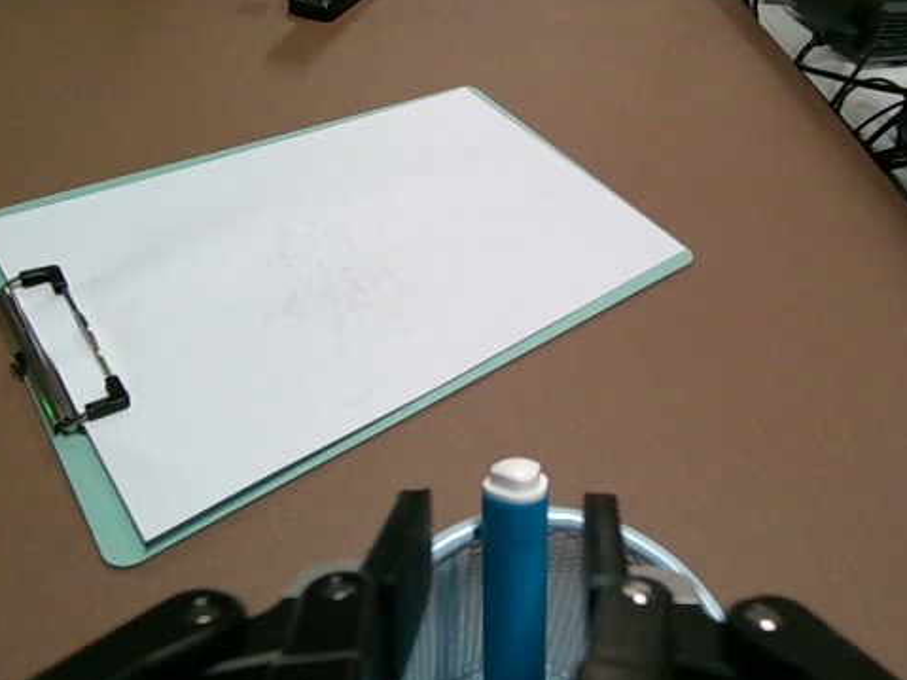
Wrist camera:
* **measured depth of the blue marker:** 16.2 cm
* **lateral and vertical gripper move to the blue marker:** 0.1 cm right, 1.1 cm down
